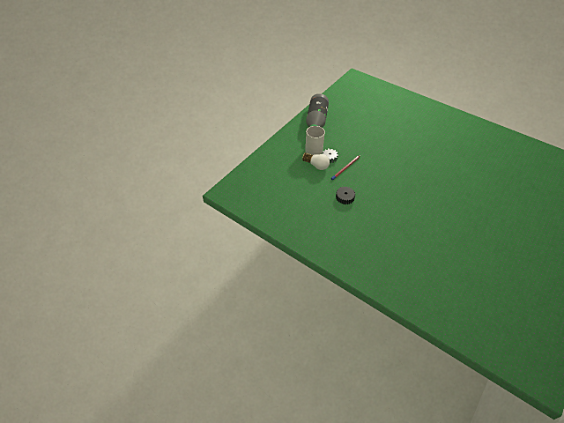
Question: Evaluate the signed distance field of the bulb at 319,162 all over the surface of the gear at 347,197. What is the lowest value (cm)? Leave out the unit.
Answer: 8.0

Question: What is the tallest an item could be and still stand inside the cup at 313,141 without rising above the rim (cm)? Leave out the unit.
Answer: 6.8

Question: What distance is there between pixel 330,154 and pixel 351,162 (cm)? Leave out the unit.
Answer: 6.4

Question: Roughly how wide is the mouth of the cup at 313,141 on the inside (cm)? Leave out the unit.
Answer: 5.0

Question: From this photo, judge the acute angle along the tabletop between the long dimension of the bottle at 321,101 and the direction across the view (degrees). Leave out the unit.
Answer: 80

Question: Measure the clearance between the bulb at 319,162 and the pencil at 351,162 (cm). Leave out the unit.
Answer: 3.0

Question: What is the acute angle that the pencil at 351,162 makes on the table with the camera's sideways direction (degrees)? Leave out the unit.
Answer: 47

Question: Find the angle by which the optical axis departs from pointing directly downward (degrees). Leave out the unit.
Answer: 40

